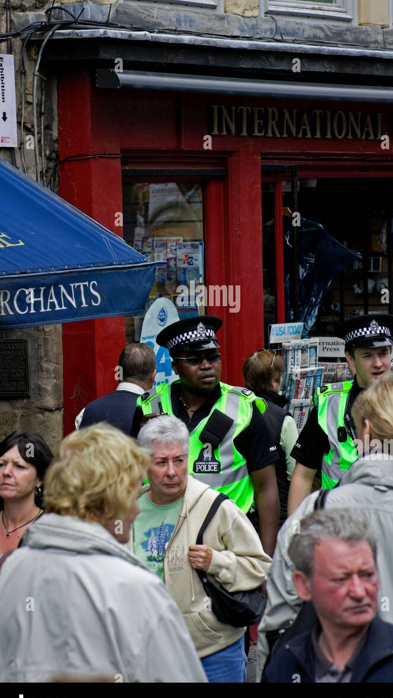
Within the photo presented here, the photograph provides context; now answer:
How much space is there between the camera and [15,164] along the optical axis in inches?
620

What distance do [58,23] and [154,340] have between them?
11.1ft

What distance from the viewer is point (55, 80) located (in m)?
16.1

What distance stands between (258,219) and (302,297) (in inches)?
73.8

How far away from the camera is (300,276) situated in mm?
19892

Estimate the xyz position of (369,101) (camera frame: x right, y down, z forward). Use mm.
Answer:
(1642, -2347, 18258)

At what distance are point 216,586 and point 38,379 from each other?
789cm

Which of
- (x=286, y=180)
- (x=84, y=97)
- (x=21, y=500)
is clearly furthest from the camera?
(x=286, y=180)

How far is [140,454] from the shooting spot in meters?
5.96

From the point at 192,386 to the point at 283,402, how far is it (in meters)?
2.40

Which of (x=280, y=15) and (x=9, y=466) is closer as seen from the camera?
(x=9, y=466)

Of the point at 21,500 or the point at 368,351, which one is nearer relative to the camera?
the point at 21,500

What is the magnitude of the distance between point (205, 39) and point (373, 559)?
447 inches

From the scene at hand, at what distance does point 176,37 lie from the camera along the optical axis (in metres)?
16.2

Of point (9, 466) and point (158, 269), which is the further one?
point (158, 269)

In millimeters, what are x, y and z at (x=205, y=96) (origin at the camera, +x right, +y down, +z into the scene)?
(77, -2277, 17347)

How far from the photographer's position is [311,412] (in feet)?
34.2

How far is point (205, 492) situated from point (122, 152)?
27.6 feet

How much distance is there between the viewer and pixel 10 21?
51.5 feet

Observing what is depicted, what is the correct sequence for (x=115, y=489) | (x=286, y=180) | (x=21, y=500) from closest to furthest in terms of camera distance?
(x=115, y=489) → (x=21, y=500) → (x=286, y=180)

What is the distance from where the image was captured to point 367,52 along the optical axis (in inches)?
718

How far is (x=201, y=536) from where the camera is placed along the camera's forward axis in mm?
8347

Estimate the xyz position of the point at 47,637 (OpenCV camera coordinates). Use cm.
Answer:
(-40, 78, 524)
